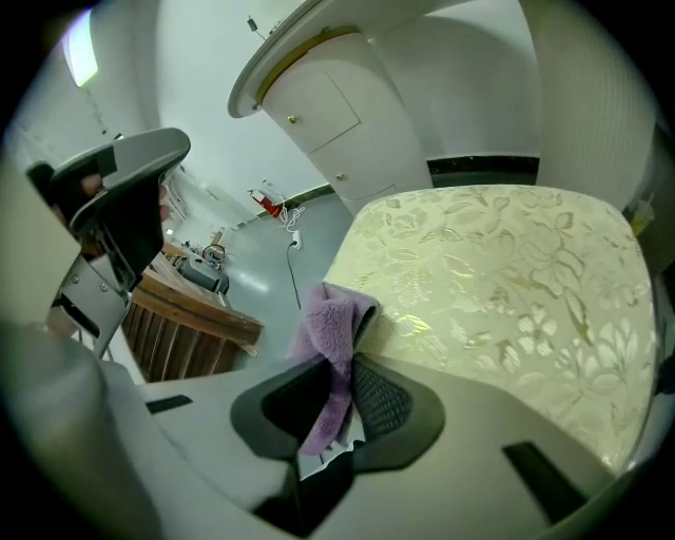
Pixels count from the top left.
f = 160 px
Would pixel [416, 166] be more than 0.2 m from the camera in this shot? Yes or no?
yes

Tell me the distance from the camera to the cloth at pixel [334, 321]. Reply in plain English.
The depth of the cloth at pixel [334, 321] is 0.095 m.

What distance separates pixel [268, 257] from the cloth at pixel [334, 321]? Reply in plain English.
As the crow flies, pixel [268, 257] to the cloth at pixel [334, 321] is 1.580 m.

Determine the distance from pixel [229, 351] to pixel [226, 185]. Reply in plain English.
Pixel [226, 185] lies at a distance from pixel [229, 351] of about 2.351 m.

